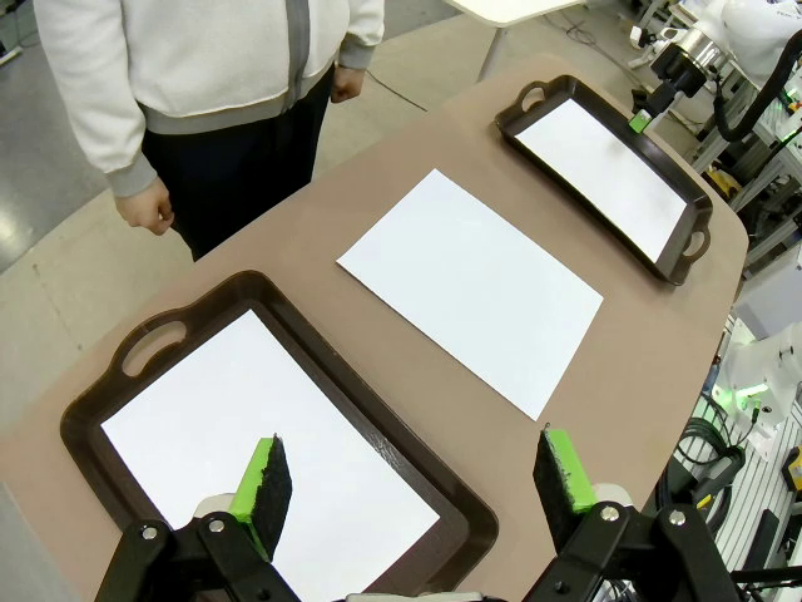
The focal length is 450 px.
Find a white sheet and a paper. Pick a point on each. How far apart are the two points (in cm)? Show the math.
White sheet: at (578, 147), depth: about 70.3 cm
Paper: at (478, 287), depth: about 55.3 cm
Offset in the image plane: about 32.5 cm
Depth offset = 70.3 - 55.3 = 15.0 cm
Straight-line distance = sqrt(offset in the image plane^2 + depth offset^2) = sqrt(32.5^2 + 15.0^2) = 35.8 cm
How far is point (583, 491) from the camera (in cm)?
11.0
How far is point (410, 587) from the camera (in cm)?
39.2
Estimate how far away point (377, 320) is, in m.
0.51
